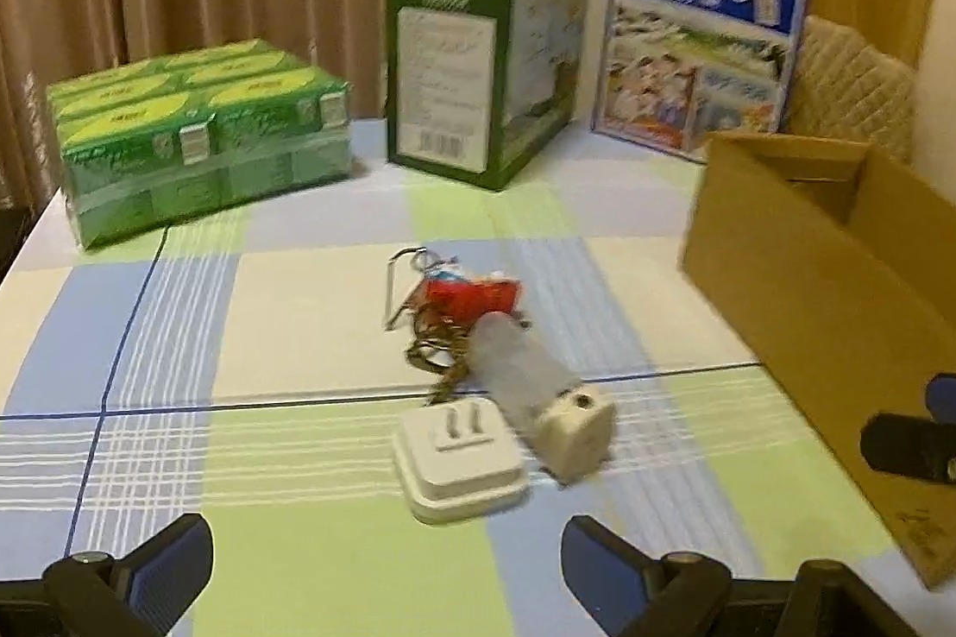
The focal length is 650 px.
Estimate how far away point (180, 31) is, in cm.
129.9
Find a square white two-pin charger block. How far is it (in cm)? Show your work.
Pixel: (460, 463)
Edge pixels: (398, 472), (519, 446)
Size in pixels = √((519 - 398)² + (472 - 446)²) = 124 px
Physical size ≈ 6.4 cm
Distance from the camera = focal length · physical size / size in pixels = 650 · 6.4 / 124 = 33.5 cm
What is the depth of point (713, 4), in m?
0.557
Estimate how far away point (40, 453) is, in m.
0.349
